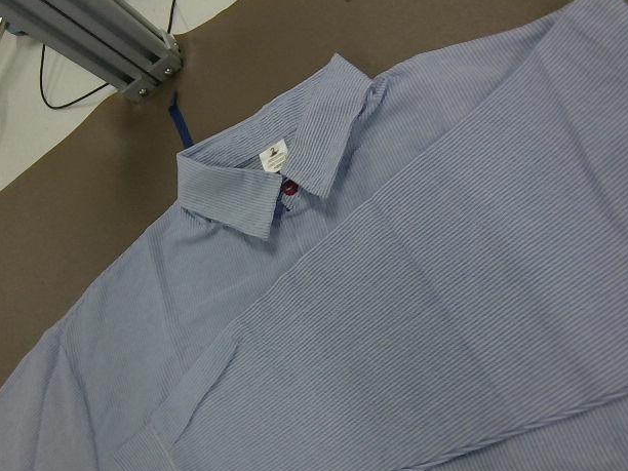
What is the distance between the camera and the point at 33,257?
about 49.2 cm
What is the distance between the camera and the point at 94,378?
about 42.9 cm
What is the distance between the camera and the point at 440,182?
about 33.4 cm
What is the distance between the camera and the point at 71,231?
about 47.7 cm
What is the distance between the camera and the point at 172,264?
about 41.8 cm
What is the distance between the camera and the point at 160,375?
about 39.9 cm
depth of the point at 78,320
about 45.0 cm
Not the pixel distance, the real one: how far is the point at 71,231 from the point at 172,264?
about 13.7 cm
